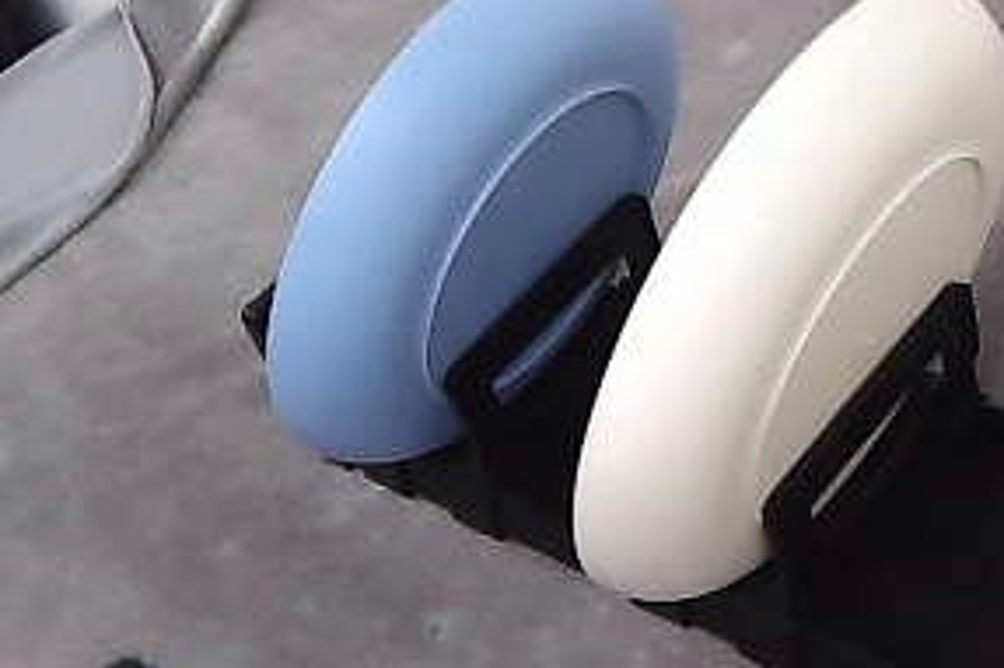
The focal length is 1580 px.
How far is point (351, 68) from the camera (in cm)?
85.4
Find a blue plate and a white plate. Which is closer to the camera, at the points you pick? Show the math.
Blue plate: pixel (522, 106), depth ≈ 47.7 cm
White plate: pixel (848, 194), depth ≈ 39.1 cm
Depths: 39.1 < 47.7
Answer: white plate
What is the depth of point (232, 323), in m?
0.708
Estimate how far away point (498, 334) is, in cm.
53.1
